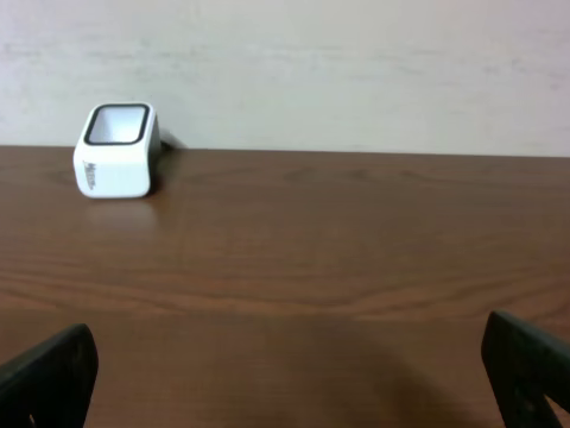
* **closer to viewer the surface at x=271, y=39 vs the surface at x=29, y=325:** surface at x=29, y=325
* **farthest of the surface at x=73, y=202 and the surface at x=519, y=378:** surface at x=73, y=202
* **estimated depth of the surface at x=419, y=123 (centimeters):** 58.1
* **the surface at x=510, y=195 depth value (centimeters):** 50.8
* **the surface at x=343, y=153 range from camera (centimeters):** 61.1
* **measured distance the surface at x=73, y=202 to the surface at x=29, y=325 (centimeters):** 19.9
* **the surface at x=271, y=39 / the surface at x=419, y=123 distance (centimeters):** 25.0
